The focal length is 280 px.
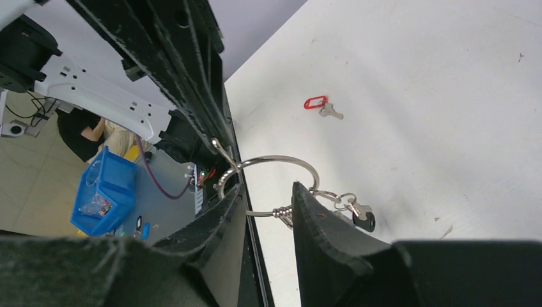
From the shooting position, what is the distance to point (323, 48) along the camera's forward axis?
1.801 feet

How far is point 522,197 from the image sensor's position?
253 mm

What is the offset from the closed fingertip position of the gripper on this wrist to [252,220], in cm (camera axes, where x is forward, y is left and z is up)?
(32.3, 3.2, -9.2)

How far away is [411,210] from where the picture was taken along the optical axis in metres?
0.311

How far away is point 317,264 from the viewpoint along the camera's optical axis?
0.216ft

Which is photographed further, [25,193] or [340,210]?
[25,193]

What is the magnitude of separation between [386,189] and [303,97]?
0.250 metres

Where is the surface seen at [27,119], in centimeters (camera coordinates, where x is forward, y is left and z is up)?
(76.7, 68.6, 10.3)

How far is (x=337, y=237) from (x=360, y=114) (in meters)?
0.370

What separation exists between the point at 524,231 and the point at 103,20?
355mm

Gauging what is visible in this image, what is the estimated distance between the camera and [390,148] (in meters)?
0.361

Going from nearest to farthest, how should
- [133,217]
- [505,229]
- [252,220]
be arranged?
[505,229] → [252,220] → [133,217]

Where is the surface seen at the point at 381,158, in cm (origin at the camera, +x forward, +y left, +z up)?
(36.4, -14.5, -0.3)

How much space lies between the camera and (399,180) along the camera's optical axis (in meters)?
0.335

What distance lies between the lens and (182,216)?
621 mm

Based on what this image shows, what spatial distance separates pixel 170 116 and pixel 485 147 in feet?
1.660

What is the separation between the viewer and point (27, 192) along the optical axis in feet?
7.227

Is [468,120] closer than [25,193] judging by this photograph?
Yes

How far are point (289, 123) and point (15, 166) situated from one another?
2.687 metres

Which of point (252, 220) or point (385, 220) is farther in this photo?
point (252, 220)

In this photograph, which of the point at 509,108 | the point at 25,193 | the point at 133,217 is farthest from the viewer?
the point at 25,193

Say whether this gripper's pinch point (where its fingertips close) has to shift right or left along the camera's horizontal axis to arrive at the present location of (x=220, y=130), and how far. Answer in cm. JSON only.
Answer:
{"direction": "left", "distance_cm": 3.2}

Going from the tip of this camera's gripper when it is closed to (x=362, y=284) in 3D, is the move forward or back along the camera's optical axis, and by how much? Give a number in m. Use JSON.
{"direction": "back", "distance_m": 0.105}

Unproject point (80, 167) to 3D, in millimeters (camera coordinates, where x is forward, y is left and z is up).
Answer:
(2539, 1769, -105)

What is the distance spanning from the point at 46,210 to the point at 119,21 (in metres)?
2.805

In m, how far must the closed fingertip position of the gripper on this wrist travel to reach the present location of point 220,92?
0.085

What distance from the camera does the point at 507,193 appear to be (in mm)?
261
